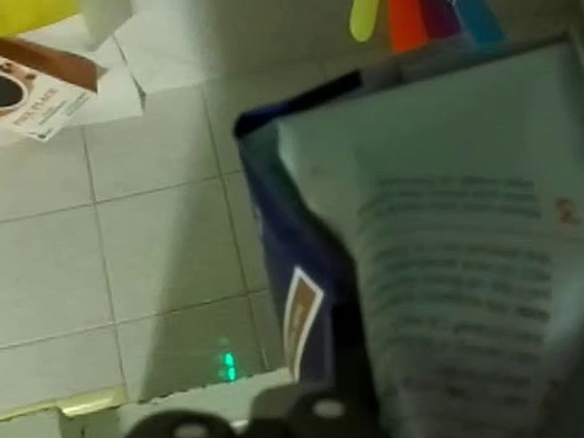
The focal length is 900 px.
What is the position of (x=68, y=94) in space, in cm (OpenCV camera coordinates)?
(-18.2, -10.1, 75.1)

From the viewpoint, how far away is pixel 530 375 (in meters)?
0.14

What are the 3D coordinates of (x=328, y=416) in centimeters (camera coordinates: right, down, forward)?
(0.5, 2.7, 12.2)

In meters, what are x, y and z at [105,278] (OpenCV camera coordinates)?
(-0.155, 0.050, 0.755)

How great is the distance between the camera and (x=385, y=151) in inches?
6.21

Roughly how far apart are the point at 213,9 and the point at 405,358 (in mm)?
618

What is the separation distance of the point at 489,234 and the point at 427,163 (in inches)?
0.67

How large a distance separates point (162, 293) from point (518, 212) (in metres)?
0.61

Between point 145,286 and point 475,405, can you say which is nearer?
point 475,405

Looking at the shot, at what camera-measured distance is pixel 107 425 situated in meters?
0.43

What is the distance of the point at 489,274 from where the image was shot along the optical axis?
14.6 cm

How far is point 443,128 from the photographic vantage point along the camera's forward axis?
158 mm

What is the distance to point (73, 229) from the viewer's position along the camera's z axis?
2.548 feet

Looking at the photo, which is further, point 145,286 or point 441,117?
point 145,286

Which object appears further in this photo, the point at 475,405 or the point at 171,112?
the point at 171,112

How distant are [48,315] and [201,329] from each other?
129 mm

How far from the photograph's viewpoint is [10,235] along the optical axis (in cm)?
78.2

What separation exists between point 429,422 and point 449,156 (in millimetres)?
46

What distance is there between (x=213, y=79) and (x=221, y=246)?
0.499 ft

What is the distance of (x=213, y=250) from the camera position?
0.76m

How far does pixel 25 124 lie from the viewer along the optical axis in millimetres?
774
